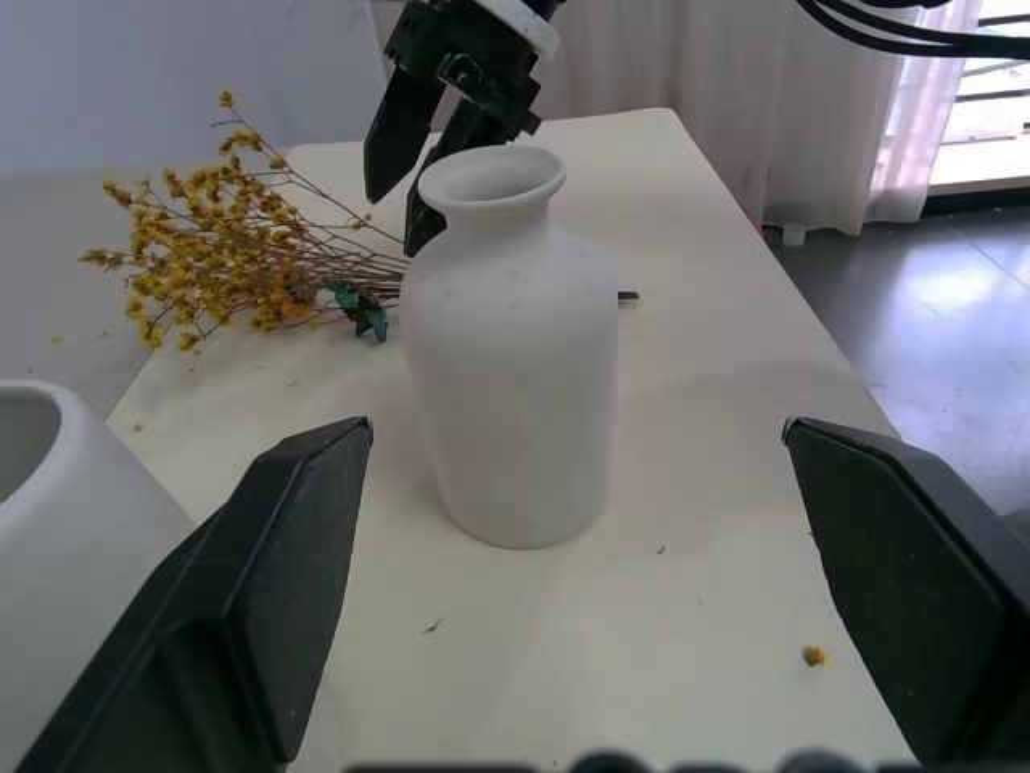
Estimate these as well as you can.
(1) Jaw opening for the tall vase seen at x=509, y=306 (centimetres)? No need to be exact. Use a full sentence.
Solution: From the image, the width of the tall vase seen at x=509, y=306 is estimated at 7 centimetres.
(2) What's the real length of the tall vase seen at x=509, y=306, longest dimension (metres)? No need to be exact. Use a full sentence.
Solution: Judging from the image, the tall vase seen at x=509, y=306 is about 0.15 metres long.
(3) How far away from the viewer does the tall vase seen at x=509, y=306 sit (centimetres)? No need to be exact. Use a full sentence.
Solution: Looking through the camera, the tall vase seen at x=509, y=306 is about 20 centimetres away.
